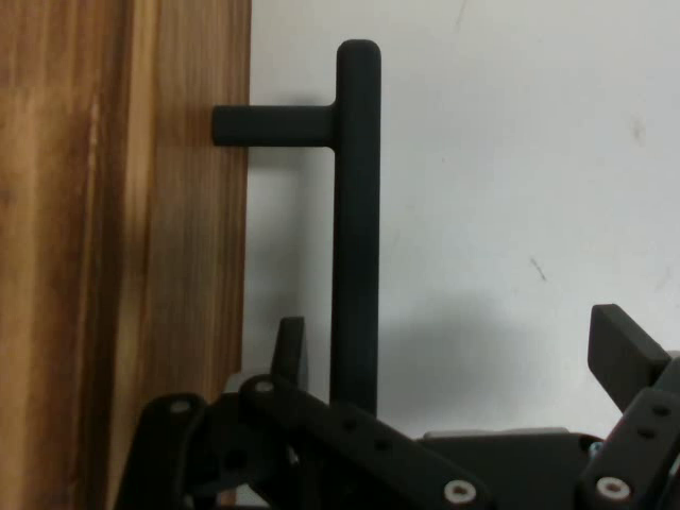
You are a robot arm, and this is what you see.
Q: How far is the spot at (152, 352) from where the picture was taken in millimeters?
A: 163 millimetres
Q: Depth of the spot at (324, 390) from the viewer in millimeters?
A: 263 millimetres
Q: The spot at (286, 242) is how far from the camera in millimeters?
A: 272 millimetres
